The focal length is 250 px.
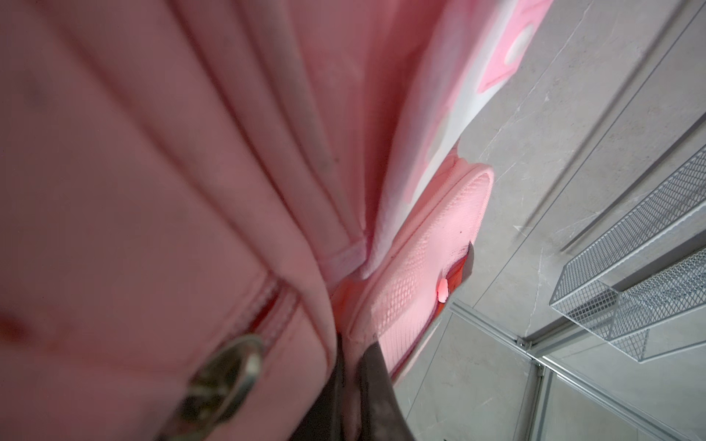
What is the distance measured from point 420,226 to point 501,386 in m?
0.92

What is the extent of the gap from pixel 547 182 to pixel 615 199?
89 mm

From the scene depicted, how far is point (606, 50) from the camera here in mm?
298

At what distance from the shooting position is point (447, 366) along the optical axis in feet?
2.58

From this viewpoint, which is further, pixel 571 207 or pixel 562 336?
pixel 562 336

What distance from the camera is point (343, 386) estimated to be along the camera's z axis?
73 millimetres

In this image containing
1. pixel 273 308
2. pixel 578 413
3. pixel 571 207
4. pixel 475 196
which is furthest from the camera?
pixel 578 413

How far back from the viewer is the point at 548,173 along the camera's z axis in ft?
1.38

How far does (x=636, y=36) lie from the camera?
0.914ft

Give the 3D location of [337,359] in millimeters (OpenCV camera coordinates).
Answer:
(-5, 43, 76)

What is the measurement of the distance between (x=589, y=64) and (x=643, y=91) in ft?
0.22

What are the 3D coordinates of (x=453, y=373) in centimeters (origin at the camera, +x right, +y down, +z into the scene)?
(31.8, 48.0, 77.5)

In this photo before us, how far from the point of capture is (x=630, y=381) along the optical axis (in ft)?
2.00

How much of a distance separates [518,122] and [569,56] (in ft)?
0.32

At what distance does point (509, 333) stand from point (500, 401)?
0.19 meters

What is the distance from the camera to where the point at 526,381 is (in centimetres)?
74.3

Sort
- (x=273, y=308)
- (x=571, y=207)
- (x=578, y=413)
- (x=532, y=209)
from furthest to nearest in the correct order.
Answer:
1. (x=578, y=413)
2. (x=532, y=209)
3. (x=571, y=207)
4. (x=273, y=308)

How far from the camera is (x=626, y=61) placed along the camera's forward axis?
29.4cm

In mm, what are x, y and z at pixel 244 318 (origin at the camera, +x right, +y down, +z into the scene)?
(-26, 25, 60)

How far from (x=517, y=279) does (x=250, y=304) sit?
0.73 meters

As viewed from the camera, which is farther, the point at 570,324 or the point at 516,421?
the point at 516,421

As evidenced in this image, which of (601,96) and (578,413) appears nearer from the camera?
(601,96)

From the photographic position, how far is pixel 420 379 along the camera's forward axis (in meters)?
0.78
